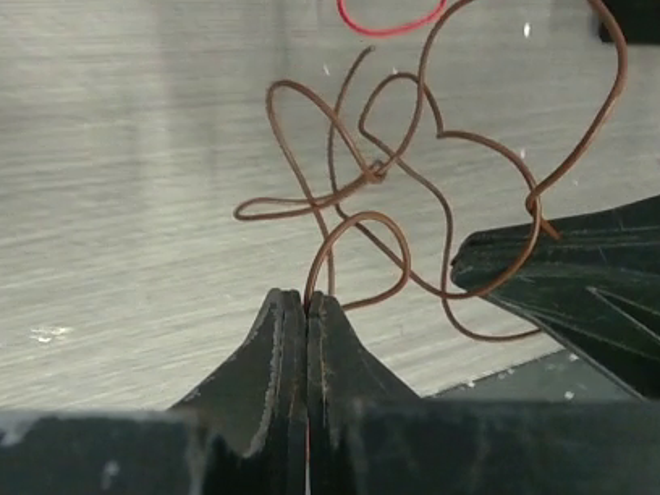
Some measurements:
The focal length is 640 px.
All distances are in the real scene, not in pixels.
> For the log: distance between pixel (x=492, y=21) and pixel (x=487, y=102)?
Estimated: 1.5 inches.
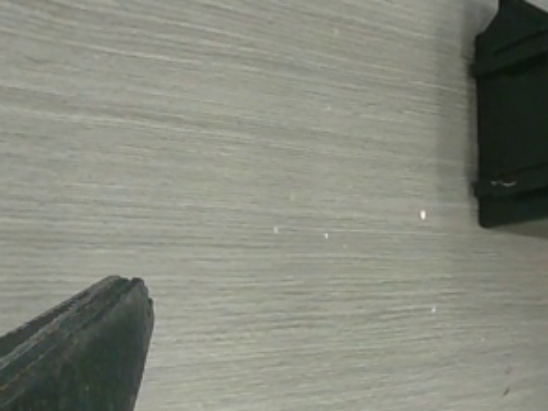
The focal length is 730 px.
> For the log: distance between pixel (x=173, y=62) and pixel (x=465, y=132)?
Estimated: 8.6 inches.
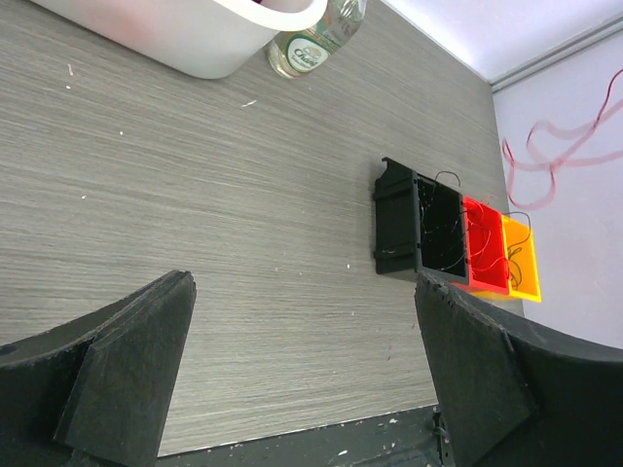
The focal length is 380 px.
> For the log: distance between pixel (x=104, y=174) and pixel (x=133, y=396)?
Estimated: 11.7 inches.
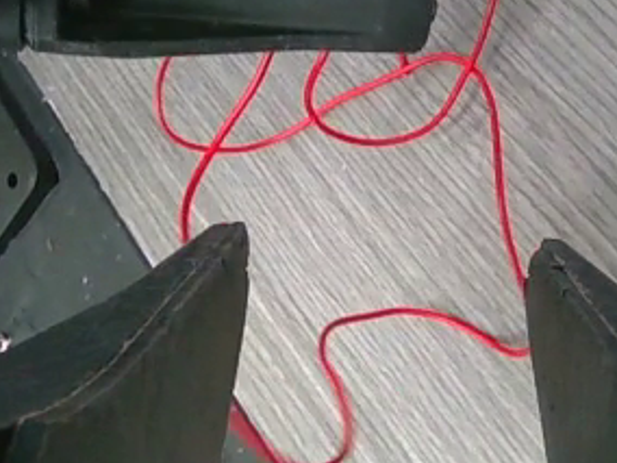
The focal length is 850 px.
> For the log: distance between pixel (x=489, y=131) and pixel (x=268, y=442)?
Estimated: 4.9 inches.
